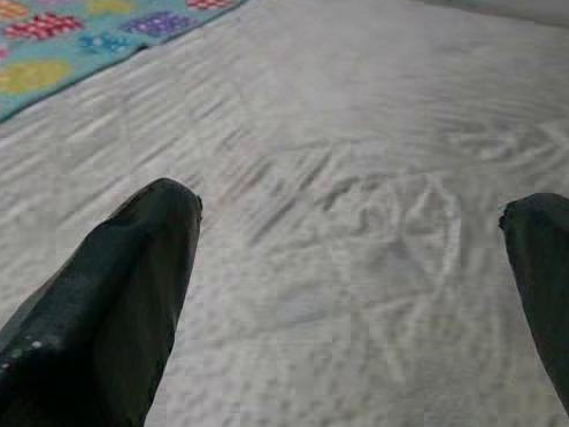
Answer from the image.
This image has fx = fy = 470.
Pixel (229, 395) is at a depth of 0.412 metres.
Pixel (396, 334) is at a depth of 0.459 metres.
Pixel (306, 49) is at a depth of 0.952 metres.
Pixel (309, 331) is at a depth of 0.459 metres.
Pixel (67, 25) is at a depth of 0.997 metres.
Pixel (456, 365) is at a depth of 0.435 metres.
